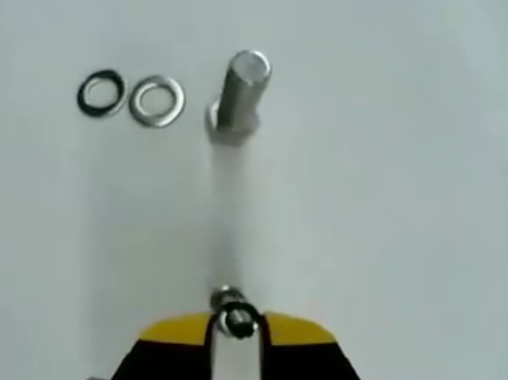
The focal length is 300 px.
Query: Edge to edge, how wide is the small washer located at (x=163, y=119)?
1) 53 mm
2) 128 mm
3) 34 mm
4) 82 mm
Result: 3)
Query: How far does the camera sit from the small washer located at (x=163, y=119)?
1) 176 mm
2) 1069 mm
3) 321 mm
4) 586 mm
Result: 1)
